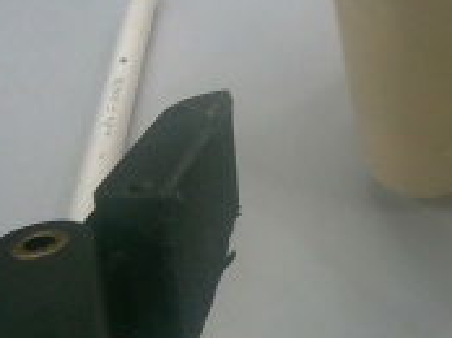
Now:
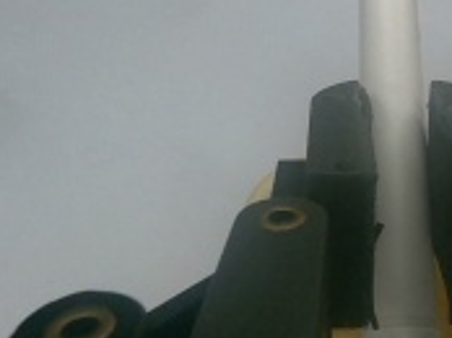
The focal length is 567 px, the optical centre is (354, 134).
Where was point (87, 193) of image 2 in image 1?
out of view
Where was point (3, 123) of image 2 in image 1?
out of view
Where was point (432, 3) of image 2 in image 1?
out of view
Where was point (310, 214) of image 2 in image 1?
on the gripper
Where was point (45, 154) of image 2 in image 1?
out of view
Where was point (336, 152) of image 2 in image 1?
on the gripper
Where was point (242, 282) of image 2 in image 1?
on the gripper
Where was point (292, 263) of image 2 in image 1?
on the gripper
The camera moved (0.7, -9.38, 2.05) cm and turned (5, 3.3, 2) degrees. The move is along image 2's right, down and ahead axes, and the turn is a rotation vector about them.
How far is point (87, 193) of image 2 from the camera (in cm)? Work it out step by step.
In image 1: out of view, so can't triangulate
Depth by eye ≈ 27.0 cm
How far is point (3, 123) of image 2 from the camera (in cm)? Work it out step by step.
In image 1: out of view, so can't triangulate
Depth by eye ≈ 30.4 cm
